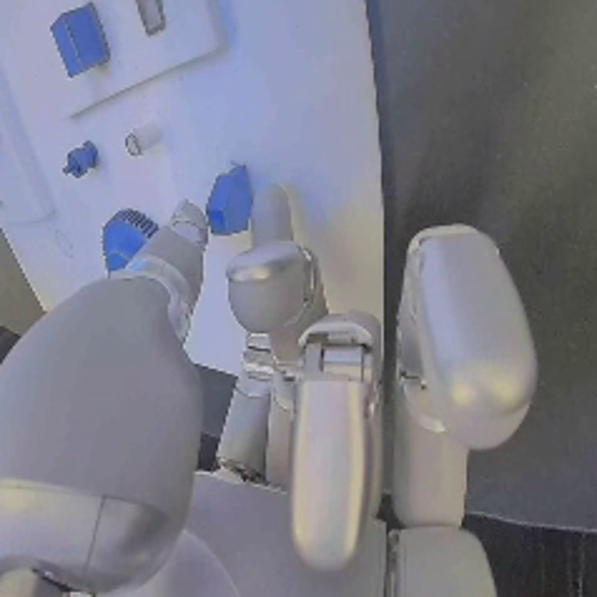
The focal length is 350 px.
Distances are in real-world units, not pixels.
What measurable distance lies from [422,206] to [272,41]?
0.243 feet

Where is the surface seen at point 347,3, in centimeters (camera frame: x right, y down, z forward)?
(2.0, -7.3, 9.3)

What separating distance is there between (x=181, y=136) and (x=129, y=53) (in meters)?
0.039

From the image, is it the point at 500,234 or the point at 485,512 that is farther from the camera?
the point at 485,512

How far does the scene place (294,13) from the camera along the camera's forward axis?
9.9 centimetres

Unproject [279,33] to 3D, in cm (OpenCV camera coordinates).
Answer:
(-0.3, -7.3, 10.4)

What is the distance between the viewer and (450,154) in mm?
115

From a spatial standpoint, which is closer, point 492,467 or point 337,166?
point 337,166

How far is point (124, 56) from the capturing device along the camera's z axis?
0.117m

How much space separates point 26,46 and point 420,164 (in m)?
0.215

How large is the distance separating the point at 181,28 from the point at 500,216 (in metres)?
0.131

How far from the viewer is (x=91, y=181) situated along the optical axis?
0.179m

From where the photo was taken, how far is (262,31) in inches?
4.15

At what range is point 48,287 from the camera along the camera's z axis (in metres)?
0.293

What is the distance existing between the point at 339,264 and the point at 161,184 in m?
0.095

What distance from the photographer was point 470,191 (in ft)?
0.390

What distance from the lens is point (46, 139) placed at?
6.69 inches

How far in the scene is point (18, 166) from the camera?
0.582 ft

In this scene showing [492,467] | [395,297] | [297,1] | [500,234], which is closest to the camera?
[297,1]

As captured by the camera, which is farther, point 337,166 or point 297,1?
point 337,166

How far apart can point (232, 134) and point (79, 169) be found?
98mm

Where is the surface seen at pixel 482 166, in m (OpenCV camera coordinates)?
(0.068, -0.036, 0.113)

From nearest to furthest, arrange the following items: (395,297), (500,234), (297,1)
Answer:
1. (297,1)
2. (500,234)
3. (395,297)
